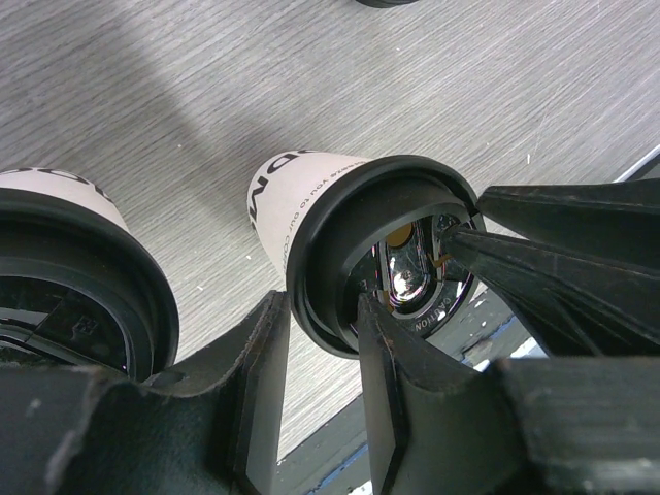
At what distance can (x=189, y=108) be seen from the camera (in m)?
0.209

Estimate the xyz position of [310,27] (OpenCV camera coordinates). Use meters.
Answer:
(-0.011, -0.123, 0.223)

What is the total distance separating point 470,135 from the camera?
1.000 ft

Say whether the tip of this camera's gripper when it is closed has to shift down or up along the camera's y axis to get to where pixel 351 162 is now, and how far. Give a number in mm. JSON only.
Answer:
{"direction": "up", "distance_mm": 53}

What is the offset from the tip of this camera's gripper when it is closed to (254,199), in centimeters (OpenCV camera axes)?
(-3.6, -4.4, 6.0)

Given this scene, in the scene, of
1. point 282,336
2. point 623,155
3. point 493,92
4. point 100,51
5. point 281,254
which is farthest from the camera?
point 623,155

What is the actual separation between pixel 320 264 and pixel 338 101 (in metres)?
0.140

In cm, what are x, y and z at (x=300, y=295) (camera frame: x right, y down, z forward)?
(-1.1, 1.7, 15.0)

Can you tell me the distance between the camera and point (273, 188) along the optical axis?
188mm

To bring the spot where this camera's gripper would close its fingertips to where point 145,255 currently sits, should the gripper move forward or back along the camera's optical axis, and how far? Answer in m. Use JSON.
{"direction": "back", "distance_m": 0.028}

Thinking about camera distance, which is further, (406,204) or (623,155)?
(623,155)

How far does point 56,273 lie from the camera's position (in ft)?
0.318

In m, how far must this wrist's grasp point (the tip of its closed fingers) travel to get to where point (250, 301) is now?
0.129

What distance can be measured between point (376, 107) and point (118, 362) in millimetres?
211

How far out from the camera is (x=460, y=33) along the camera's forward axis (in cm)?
26.9

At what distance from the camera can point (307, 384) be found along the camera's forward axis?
31.8 cm

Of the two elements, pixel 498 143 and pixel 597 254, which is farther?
pixel 498 143

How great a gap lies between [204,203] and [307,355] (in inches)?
5.59

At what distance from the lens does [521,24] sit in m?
0.290

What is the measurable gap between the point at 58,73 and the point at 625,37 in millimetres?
425

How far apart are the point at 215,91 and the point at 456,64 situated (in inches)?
6.53

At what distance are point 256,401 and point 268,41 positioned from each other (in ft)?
0.646

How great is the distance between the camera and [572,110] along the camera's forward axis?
348mm

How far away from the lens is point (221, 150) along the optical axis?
22.4 centimetres

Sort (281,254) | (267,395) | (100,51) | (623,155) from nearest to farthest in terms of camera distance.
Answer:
(267,395) → (281,254) → (100,51) → (623,155)

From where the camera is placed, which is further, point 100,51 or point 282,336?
point 100,51

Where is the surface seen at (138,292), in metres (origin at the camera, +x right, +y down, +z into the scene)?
(-0.056, 0.012, 0.117)
